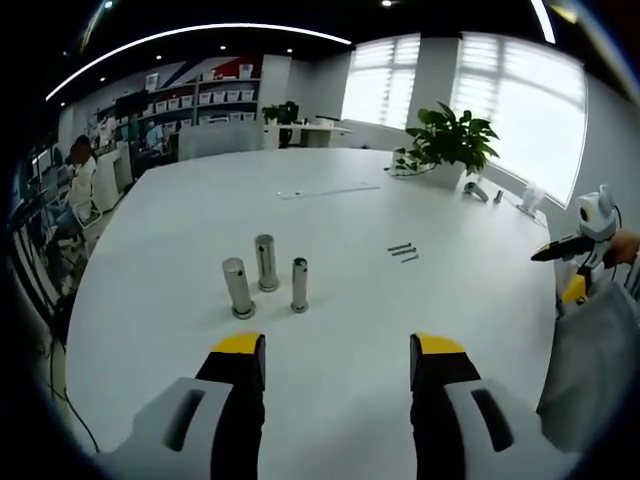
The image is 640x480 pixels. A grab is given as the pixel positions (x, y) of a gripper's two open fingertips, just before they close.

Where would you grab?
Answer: [[281, 285], [317, 286]]

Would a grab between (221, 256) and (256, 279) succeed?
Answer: No

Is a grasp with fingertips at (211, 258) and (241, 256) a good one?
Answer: No

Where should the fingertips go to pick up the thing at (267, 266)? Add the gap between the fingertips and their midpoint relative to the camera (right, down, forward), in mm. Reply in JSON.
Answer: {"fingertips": [[247, 265], [285, 262]], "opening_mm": 42, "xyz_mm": [-72, 20, 216]}

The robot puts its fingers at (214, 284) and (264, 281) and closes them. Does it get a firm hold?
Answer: Yes

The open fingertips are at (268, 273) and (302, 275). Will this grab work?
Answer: No

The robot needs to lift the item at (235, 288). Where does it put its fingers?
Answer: [[208, 291], [269, 285]]

